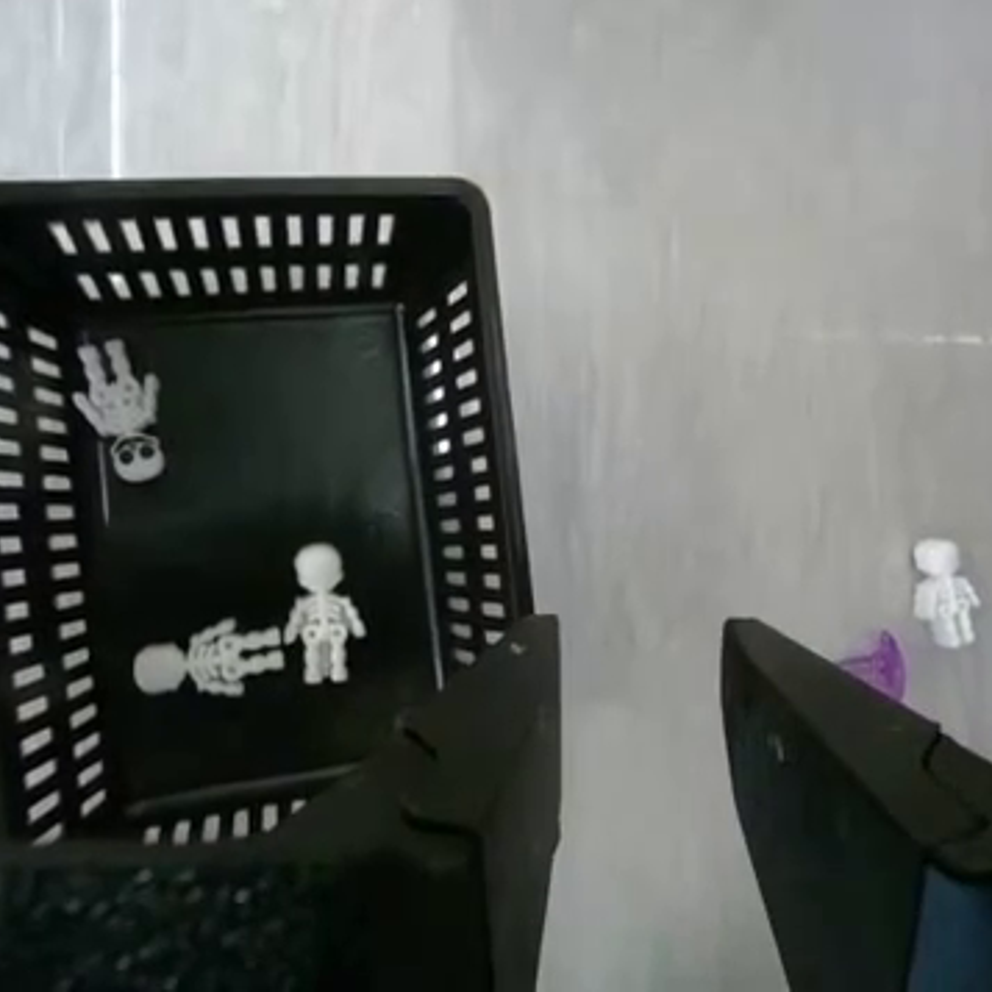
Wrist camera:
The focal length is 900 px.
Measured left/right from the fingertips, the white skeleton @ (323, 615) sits 7.1 cm left.
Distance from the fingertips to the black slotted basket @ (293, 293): 16.0 cm.
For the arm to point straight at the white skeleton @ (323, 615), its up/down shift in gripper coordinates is 5.0 cm down.
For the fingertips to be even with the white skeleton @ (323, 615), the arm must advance 10.7 cm.
